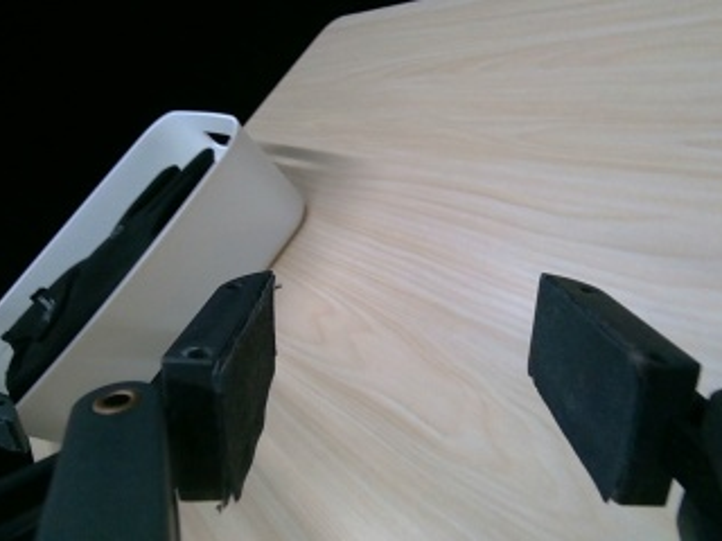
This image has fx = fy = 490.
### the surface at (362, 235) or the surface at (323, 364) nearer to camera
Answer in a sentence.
The surface at (323, 364) is closer.

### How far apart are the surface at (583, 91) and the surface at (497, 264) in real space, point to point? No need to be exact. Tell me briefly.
Best guess: 135 mm.

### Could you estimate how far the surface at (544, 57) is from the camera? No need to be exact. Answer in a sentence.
The depth is 357 mm.

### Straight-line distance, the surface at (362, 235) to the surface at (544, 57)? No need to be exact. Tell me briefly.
Somewhere around 186 mm.

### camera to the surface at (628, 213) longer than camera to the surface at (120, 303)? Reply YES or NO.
NO

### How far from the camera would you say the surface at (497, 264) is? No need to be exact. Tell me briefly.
Somewhere near 280 mm.

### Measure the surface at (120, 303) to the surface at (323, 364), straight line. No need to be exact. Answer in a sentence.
That's roughly 140 mm.

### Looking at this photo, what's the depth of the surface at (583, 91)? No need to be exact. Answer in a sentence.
It's roughly 316 mm from the lens.

